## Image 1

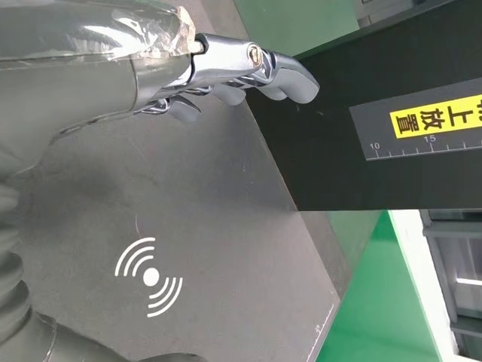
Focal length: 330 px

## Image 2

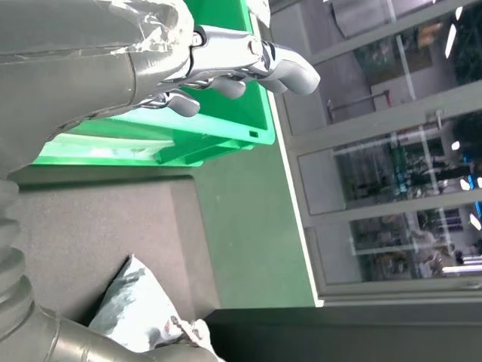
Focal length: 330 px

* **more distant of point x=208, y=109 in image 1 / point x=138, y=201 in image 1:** point x=208, y=109 in image 1
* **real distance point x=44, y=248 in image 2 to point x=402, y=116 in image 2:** 2227 millimeters
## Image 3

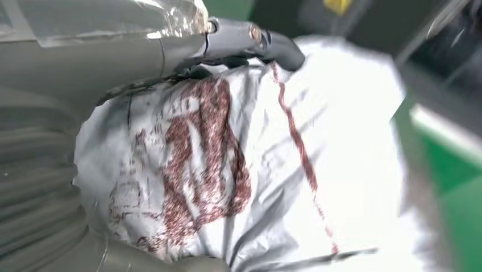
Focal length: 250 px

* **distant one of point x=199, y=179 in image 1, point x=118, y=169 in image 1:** point x=199, y=179 in image 1
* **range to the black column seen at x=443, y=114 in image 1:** 216 millimeters
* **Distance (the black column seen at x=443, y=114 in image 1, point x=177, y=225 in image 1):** 199 millimeters
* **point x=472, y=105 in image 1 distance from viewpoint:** 203 millimeters
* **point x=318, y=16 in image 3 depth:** 231 millimeters
